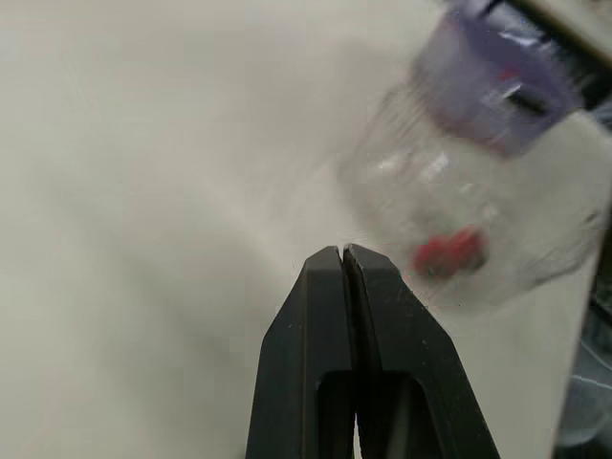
### i need the depth for the spot at (341,294)
Options: 3.9 centimetres | 7.2 centimetres | 2.1 centimetres
7.2 centimetres

### How far back from the lens is the spot at (295,293)?
Options: 14.9 centimetres | 30.1 centimetres | 7.4 centimetres
7.4 centimetres

### Farther one, the spot at (439,229) or the spot at (491,141)?
Options: the spot at (439,229) | the spot at (491,141)
the spot at (491,141)

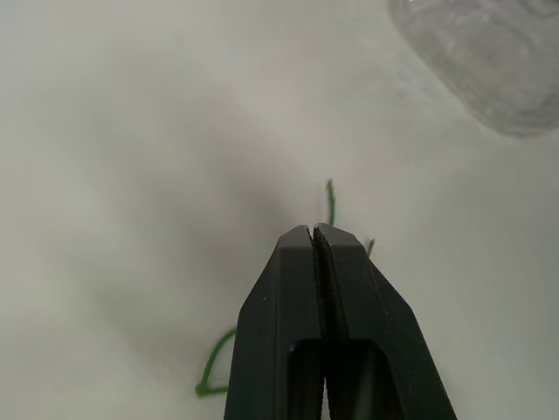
### i need the depth for the spot at (115,346)
Options: 17.1 centimetres | 11.2 centimetres
11.2 centimetres

### How far back from the lens is the spot at (321,211)?
Options: 15.6 centimetres | 9.8 centimetres
15.6 centimetres

### Farther one, the spot at (401,316) or the spot at (224,82)?
Options: the spot at (401,316) | the spot at (224,82)
the spot at (224,82)

